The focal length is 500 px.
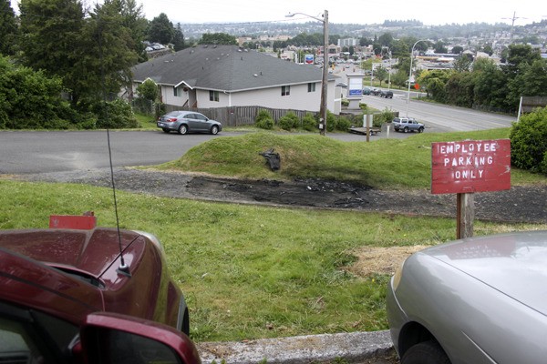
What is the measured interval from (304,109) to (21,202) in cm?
4110

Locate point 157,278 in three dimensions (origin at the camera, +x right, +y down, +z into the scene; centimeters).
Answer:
(-68, 57, 292)

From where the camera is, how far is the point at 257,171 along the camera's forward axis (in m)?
14.1

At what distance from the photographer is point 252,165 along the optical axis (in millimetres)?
14414

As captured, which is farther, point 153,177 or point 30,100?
point 30,100

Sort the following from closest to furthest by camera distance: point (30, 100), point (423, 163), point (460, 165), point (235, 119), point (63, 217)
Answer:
point (63, 217), point (460, 165), point (423, 163), point (30, 100), point (235, 119)

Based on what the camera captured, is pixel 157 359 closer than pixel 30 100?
Yes

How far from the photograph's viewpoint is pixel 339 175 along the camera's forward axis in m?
14.5

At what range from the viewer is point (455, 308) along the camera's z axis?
2752mm

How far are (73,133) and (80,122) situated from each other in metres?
5.17

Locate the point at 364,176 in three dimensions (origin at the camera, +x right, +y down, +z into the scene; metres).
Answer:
(2.67, -0.17, 14.58)

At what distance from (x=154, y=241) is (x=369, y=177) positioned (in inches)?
457

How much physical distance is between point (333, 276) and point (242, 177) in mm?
8244

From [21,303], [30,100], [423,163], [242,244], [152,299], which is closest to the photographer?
[21,303]

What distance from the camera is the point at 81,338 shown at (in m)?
1.71

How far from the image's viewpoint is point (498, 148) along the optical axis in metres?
5.32

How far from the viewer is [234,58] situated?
4572cm

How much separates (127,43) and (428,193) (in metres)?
26.7

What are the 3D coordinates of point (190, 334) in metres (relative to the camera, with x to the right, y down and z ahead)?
(-0.70, 1.30, 4.24)

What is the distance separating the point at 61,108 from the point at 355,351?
27.2 metres

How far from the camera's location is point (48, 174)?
42.4 ft

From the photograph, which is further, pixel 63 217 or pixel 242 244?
pixel 242 244

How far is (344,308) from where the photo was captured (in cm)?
489
